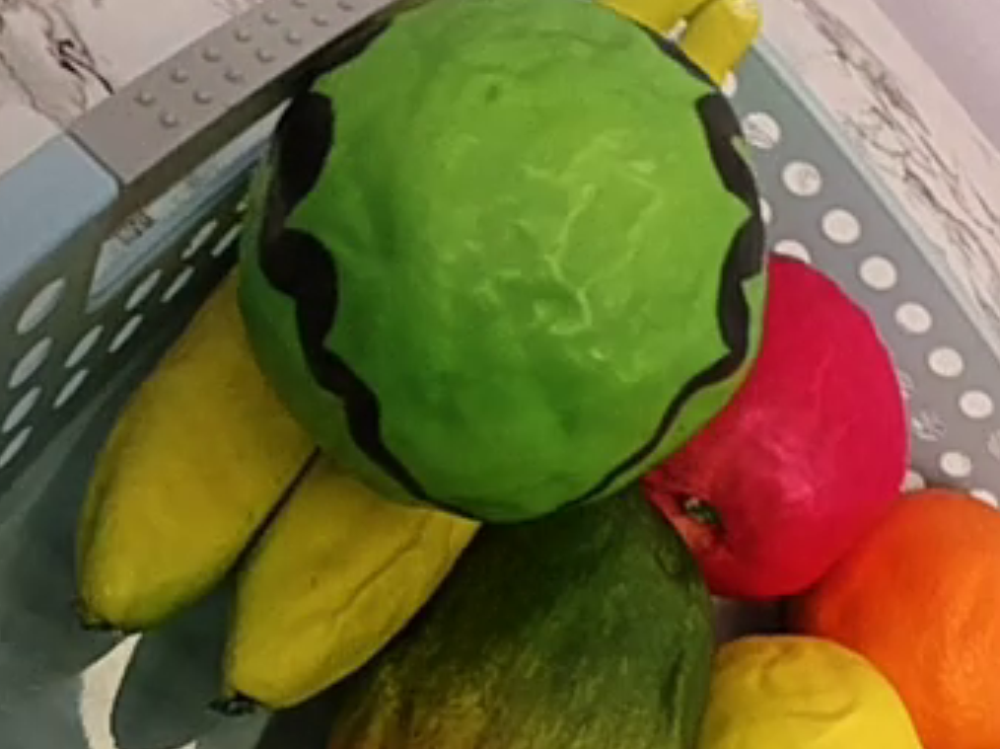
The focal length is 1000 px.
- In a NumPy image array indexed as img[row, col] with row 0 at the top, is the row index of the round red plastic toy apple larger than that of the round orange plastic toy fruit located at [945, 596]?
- no
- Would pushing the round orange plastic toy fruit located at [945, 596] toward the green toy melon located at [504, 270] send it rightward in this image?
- no
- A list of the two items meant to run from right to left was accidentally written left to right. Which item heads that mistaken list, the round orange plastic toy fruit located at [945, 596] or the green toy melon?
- the green toy melon
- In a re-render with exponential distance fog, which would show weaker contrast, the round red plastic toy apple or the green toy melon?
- the round red plastic toy apple
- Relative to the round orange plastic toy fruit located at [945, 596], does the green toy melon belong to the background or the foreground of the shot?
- the foreground
